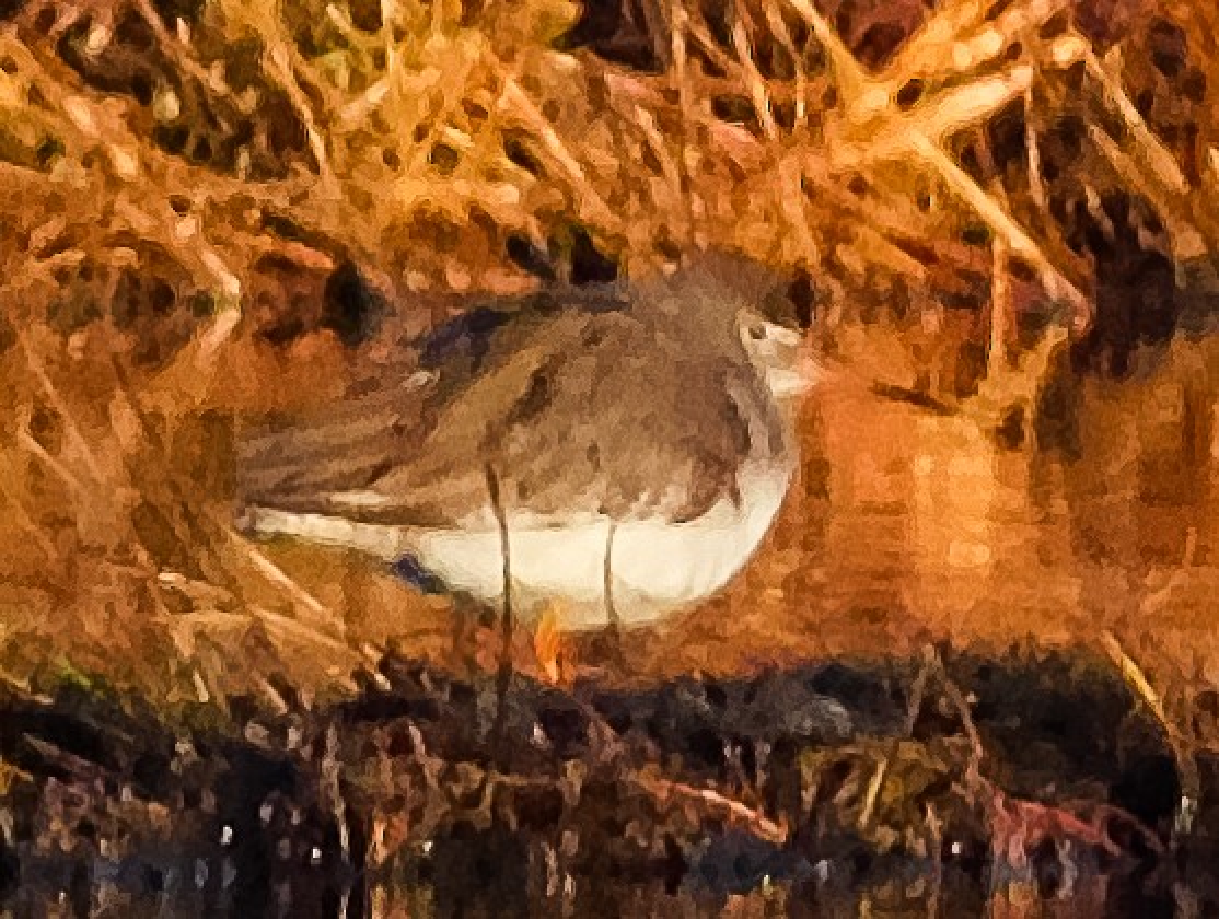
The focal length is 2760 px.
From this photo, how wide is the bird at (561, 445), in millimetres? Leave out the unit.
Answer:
104
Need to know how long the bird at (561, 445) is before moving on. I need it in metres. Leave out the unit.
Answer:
0.18
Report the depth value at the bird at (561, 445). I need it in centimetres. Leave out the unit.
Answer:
84
